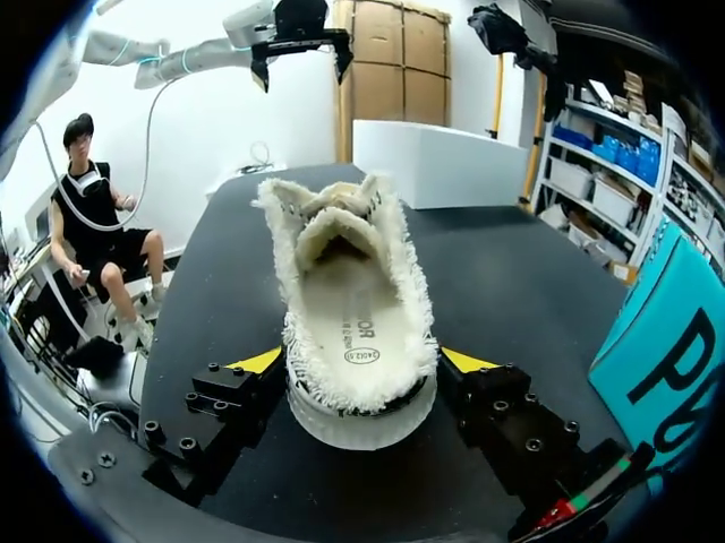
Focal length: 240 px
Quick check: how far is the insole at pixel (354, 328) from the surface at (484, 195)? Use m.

0.433 m

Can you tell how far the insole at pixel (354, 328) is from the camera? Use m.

0.121 m

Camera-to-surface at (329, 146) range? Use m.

1.389 m

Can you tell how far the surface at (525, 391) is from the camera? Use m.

0.063 m

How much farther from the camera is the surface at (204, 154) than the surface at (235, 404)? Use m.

1.090 m

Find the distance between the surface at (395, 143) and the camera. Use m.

0.402 m

